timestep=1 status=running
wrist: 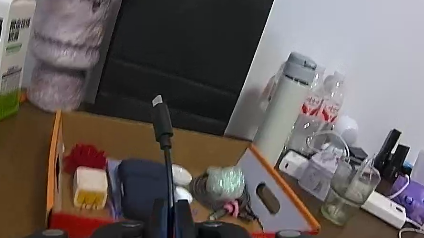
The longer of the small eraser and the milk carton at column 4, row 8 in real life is the milk carton.
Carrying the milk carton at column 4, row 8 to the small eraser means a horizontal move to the right in the frame.
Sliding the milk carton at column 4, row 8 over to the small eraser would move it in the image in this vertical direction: down.
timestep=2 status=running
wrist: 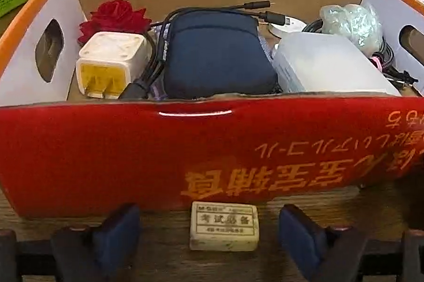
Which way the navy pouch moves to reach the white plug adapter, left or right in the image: left.
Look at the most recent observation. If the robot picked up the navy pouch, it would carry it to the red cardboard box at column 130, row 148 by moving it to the left in the frame.
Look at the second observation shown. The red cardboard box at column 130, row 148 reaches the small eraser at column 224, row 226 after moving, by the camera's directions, 4 centimeters to the right, 4 centimeters down and 2 centimeters forward.
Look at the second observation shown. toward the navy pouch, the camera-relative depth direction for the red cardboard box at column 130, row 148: farther
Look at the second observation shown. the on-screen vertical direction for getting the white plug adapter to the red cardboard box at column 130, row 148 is down
